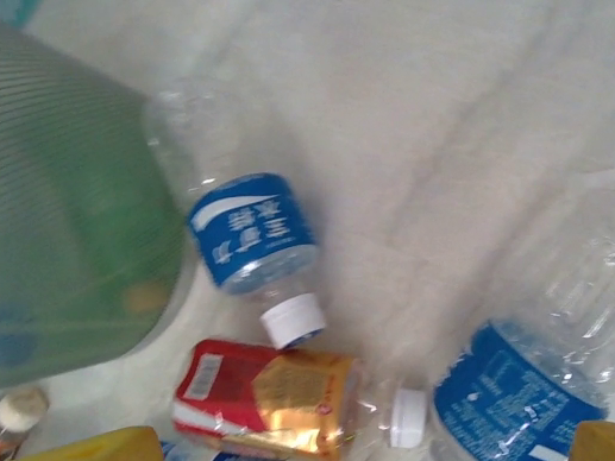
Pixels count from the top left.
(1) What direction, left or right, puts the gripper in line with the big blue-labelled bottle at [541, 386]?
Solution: right
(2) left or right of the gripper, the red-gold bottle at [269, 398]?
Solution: left
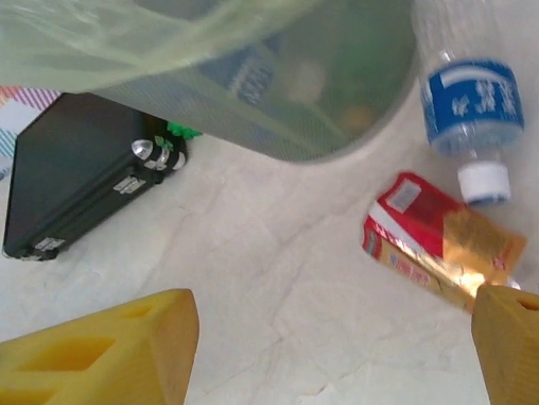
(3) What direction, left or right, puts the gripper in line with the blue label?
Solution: right
